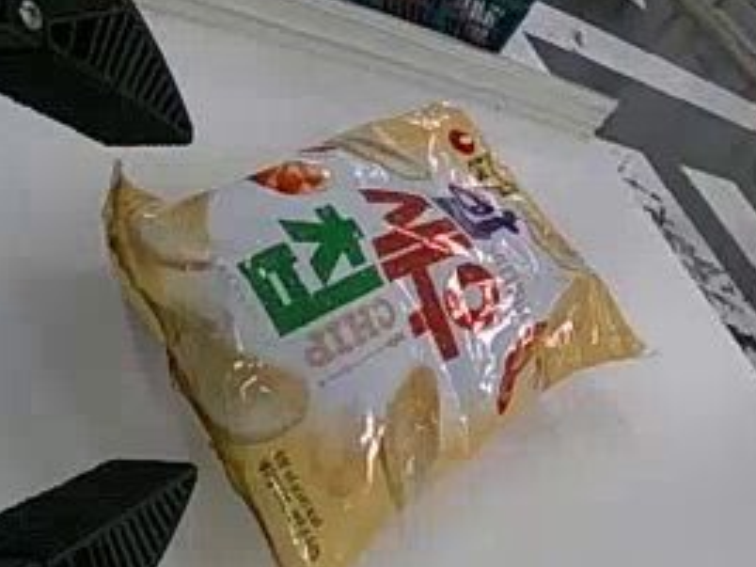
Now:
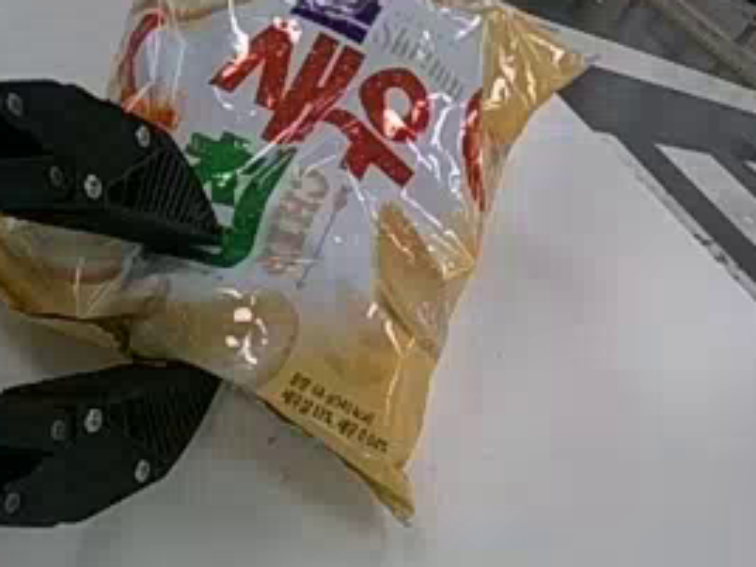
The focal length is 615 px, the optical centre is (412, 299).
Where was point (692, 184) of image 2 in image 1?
[710, 210]
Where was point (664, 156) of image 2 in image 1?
[686, 178]
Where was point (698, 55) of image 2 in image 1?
[733, 74]
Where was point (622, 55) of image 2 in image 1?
[658, 67]
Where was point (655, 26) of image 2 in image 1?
[695, 39]
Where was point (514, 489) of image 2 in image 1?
[559, 551]
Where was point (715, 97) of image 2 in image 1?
[745, 122]
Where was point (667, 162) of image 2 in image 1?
[688, 184]
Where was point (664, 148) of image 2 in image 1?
[687, 170]
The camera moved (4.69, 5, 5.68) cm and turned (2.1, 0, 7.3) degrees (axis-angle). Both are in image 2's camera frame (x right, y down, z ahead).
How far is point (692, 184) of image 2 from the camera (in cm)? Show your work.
In image 1: (710, 210)
Lens distortion: small
Without the rotation = (710, 210) rotated by (-2.1, 0, -7.3) degrees = (696, 196)
Disparity in y = 196 - 184 = 12 px
Pixels from centre = 196 - 299 = -103 px
Depth = (focal length * move down - pixels from centre * move ahead) / disparity = (615 * 5 - (-103) * 5.68) / 12 = (3075 - (-585.04)) / 12 = 3660.04 / 12 = 305.0 cm
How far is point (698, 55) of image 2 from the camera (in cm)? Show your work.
In image 1: (733, 74)
Lens distortion: small
Without the rotation = (733, 74) rotated by (-2.1, 0, -7.3) degrees = (699, 61)
Disparity in y = 61 - 55 = 6 px, too small to triangulate
Depth by eye: about 568.8 cm
